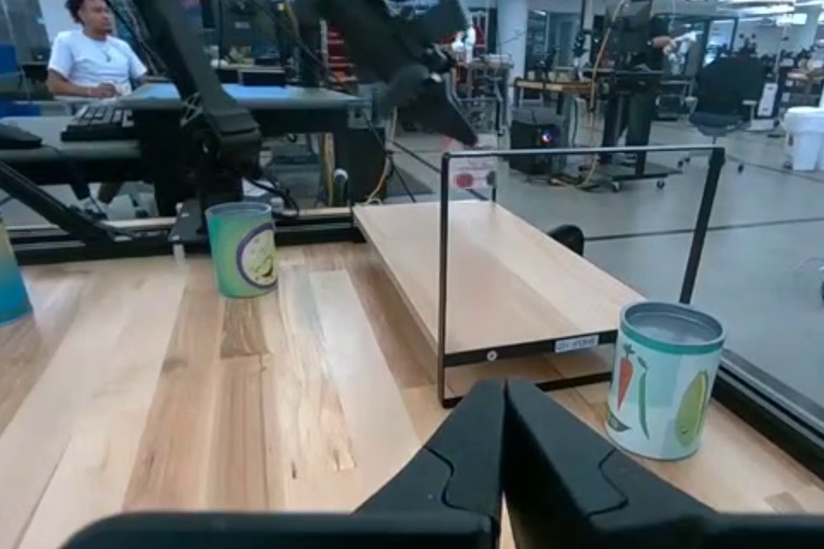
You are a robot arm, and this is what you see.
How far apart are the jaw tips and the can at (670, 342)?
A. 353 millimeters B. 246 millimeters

B

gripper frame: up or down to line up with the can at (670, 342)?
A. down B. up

A

